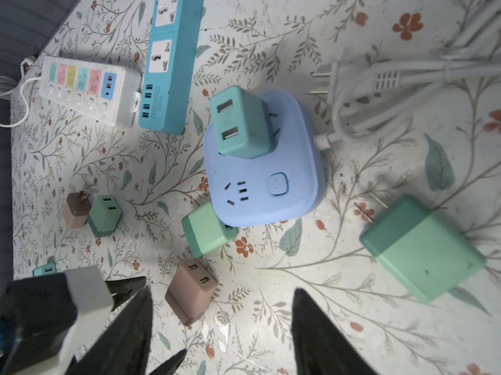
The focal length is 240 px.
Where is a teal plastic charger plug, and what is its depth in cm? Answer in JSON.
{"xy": [207, 232], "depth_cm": 22.5}
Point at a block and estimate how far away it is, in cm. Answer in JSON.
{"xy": [76, 206], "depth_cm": 39.0}
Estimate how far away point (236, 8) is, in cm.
24.7
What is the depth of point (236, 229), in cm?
23.3
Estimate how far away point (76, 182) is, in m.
0.44
